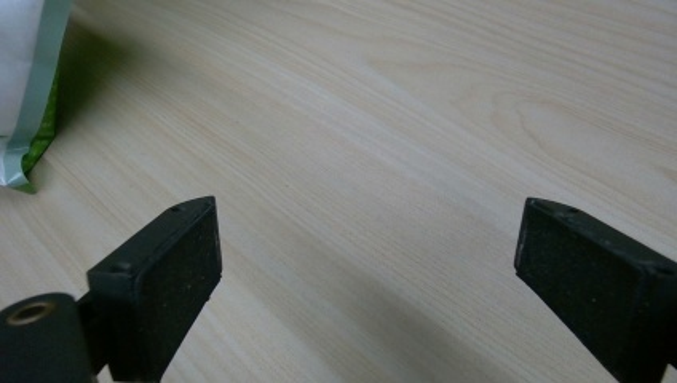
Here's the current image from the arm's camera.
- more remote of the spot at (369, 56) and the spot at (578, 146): the spot at (369, 56)
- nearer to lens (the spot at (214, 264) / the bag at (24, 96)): the spot at (214, 264)
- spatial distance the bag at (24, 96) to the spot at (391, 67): 20.1 cm
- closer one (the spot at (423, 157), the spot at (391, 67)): the spot at (423, 157)
